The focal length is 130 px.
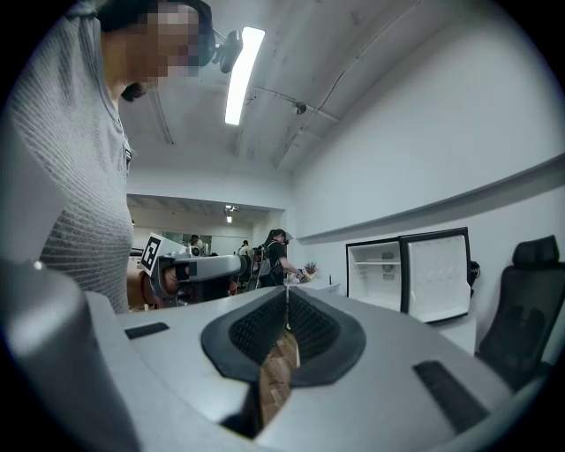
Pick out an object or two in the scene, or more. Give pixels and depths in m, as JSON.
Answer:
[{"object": "fridge", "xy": [406, 274], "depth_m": 0.487}]

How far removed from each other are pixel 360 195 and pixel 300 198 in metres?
1.426

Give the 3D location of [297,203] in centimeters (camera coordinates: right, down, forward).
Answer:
(22.5, -40.3, 280.0)

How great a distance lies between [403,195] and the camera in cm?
96.4

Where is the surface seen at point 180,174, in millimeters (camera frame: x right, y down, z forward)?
(-2093, -947, 2144)

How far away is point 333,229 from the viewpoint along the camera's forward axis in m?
1.809

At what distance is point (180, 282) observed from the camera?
175 millimetres

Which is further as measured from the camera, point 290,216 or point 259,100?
point 290,216

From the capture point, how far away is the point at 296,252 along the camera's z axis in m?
2.723

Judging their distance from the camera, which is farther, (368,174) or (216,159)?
(216,159)

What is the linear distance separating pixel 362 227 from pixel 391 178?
0.642m

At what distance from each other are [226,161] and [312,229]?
2248 millimetres

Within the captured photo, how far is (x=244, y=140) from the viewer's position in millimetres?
2205

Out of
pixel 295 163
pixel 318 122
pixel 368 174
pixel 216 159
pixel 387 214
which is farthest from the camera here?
pixel 295 163

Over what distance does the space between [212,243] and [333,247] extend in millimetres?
4339

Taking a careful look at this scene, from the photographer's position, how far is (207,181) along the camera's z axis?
7.680ft

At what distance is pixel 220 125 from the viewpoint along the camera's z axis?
1.941 meters

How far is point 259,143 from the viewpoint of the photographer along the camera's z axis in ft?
8.001
